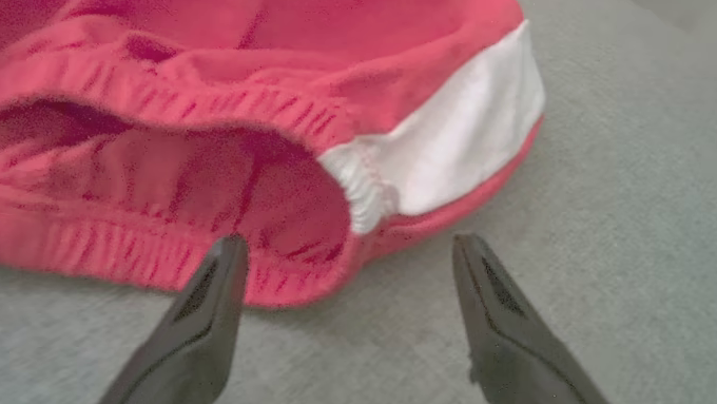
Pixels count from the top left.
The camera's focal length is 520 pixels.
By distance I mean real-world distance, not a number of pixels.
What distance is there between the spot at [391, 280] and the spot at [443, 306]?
17 millimeters
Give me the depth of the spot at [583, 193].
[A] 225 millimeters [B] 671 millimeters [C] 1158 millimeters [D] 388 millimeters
[A]
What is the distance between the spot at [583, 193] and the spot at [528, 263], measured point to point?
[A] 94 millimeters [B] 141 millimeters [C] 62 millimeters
[C]
